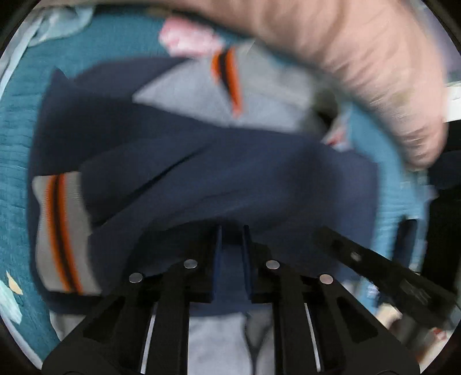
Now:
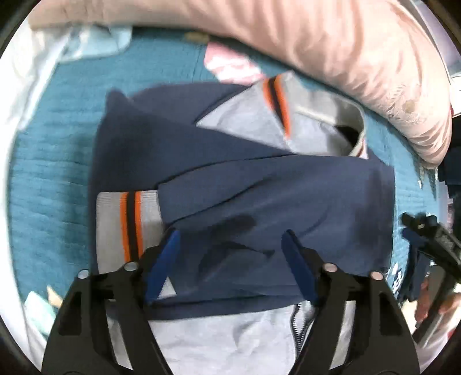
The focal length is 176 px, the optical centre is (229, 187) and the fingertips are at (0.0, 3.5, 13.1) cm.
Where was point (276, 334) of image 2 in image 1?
[225, 343]
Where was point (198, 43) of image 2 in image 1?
[158, 18]
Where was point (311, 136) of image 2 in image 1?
[275, 119]
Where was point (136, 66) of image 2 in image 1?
[90, 44]
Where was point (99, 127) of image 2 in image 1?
[39, 108]
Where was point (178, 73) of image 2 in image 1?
[129, 48]
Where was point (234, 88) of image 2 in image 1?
[180, 61]
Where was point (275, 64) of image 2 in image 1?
[242, 40]
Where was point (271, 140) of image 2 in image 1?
[214, 117]
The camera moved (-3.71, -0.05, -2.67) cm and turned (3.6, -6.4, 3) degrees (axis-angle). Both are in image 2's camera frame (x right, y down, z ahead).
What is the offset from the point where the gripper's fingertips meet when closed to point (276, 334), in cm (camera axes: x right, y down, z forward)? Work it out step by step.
Same point in image 1: (225, 343)
Lens distortion: large, but it has little effect on this depth
With the camera's turn undone = (225, 343) rotated by (-3.6, 6.4, -3) degrees = (254, 365)
Parallax in y = 365 - 334 = 31 px
Pixels from centre = 365 - 187 = 178 px
Depth = (focal length * move down - pixels from centre * move ahead) / parallax = (176 * (-0.05) - 178 * (-2.67)) / 31 = (-8.8 - (-475.26)) / 31 = 466.46 / 31 = 15.0 cm
Right of the camera ~ 5.6 cm
Down from the camera ~ 17.6 cm
Offset = (right, down, depth) - fingertips = (5.6, 17.6, 15.0) - (0.0, 3.5, 13.1) = (5.6, 14.1, 1.9) cm
Is that point where the fingertips would close? no
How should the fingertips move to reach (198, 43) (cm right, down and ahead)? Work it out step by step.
Same point in image 1: (158, 18)
Lens distortion: too large to triangulate
Depth by eye ~ 16.1 cm
Right of the camera ~ -3.8 cm
Down from the camera ~ -17.7 cm
Offset = (right, down, depth) - fingertips = (-3.8, -17.7, 16.1) - (0.0, 3.5, 13.1) = (-3.8, -21.2, 3.0) cm
Is that point where the fingertips would close? no
